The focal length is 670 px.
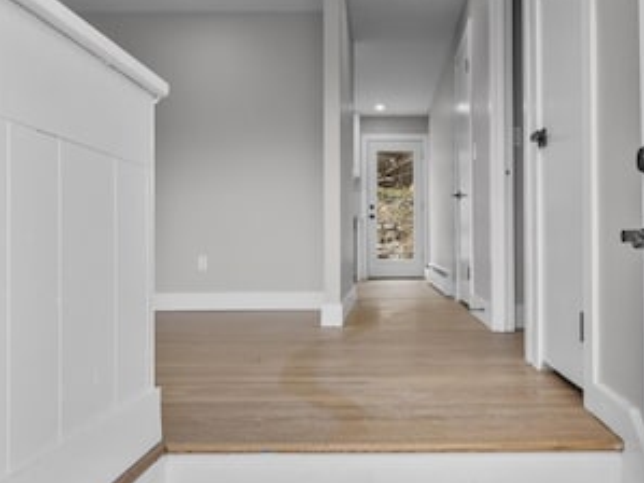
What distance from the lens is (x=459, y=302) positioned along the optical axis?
5.36 metres

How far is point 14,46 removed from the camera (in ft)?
3.32

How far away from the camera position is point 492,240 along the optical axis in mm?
3659

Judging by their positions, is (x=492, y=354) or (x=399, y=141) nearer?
(x=492, y=354)

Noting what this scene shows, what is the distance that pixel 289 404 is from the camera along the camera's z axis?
77.4 inches

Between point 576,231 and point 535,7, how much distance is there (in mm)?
952

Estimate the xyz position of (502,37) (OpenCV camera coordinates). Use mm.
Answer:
(1014, -1132, 3606)

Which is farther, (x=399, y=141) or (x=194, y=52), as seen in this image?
(x=399, y=141)

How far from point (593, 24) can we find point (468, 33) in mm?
3165

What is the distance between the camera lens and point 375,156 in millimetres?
10302

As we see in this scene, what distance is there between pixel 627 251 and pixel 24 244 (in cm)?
129

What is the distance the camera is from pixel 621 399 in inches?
60.1

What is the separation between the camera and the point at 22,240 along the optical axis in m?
1.03

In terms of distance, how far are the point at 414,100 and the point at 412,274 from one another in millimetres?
2751

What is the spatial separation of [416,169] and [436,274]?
2.47 metres

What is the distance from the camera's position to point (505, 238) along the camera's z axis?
11.7 ft

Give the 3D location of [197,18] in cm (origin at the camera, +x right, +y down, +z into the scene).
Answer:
(-94, -174, 535)

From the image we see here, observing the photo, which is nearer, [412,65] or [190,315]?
[190,315]

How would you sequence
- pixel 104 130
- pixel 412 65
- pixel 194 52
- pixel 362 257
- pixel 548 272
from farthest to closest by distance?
pixel 362 257
pixel 412 65
pixel 194 52
pixel 548 272
pixel 104 130

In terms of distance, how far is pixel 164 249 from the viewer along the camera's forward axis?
530 centimetres

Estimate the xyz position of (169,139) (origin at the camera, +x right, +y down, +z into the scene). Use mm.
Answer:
(-1155, -795, 5341)

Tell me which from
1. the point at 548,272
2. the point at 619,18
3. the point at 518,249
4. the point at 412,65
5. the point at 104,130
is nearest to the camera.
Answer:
the point at 104,130

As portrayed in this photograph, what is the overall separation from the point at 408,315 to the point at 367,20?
263 centimetres
